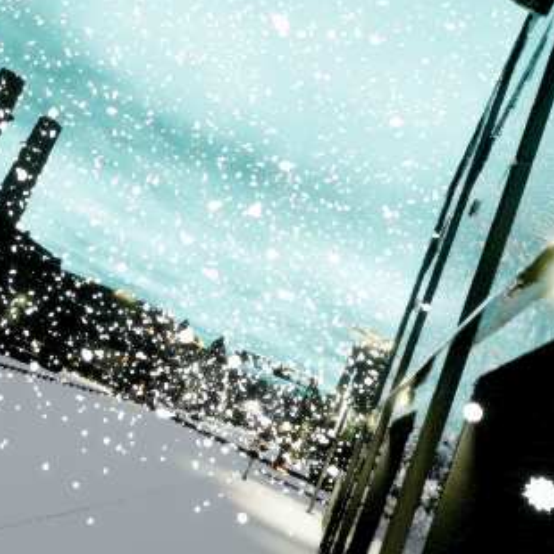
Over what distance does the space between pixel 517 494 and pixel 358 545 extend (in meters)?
9.12

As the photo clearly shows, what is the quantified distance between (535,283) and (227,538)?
43.3 ft

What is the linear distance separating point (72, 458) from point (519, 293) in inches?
625

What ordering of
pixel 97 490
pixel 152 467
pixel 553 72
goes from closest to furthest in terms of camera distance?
pixel 553 72 → pixel 97 490 → pixel 152 467

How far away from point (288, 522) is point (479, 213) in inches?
656

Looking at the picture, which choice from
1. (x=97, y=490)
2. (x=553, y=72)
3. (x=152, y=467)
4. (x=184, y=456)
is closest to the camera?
(x=553, y=72)

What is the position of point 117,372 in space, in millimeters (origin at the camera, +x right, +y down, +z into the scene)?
(-18513, 10875, 62734)

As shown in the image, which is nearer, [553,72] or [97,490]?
[553,72]

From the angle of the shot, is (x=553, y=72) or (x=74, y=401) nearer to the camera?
(x=553, y=72)

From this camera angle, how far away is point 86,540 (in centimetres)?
973

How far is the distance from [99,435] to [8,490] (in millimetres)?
14190

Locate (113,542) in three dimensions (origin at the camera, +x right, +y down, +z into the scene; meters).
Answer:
(-3.12, 4.97, 10.36)

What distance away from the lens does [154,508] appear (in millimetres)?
14709

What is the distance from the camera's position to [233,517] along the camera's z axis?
62.1ft

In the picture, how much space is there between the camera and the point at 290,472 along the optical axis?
54.8 m

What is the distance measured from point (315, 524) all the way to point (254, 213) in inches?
939

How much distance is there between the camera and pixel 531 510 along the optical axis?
4486mm

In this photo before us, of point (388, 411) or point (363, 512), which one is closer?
point (363, 512)

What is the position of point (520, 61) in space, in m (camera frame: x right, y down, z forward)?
(5.99, -5.51, 15.93)

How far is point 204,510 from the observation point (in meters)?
17.8

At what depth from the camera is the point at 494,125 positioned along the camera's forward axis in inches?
662

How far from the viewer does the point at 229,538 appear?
15508mm

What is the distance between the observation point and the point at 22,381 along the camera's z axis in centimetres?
3134
